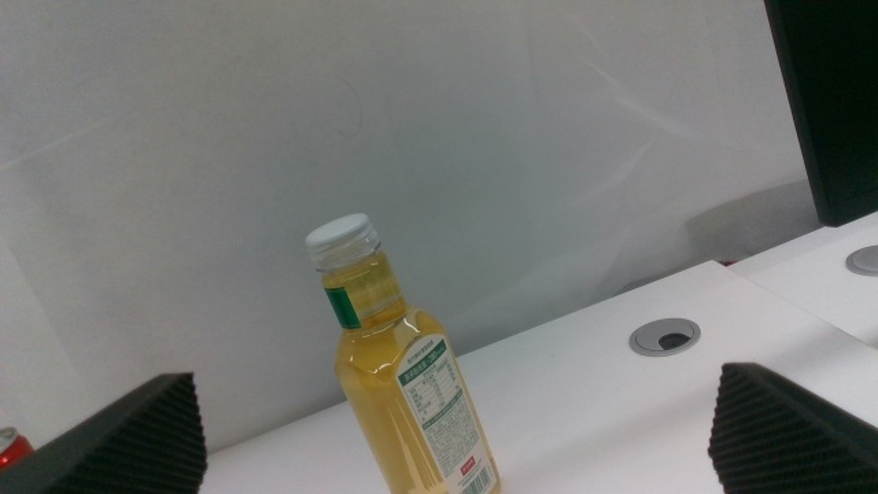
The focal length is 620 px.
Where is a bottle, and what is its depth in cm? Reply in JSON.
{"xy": [398, 371], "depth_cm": 34.4}
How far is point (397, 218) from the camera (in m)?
0.579
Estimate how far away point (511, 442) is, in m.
0.449
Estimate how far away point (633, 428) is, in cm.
41.8
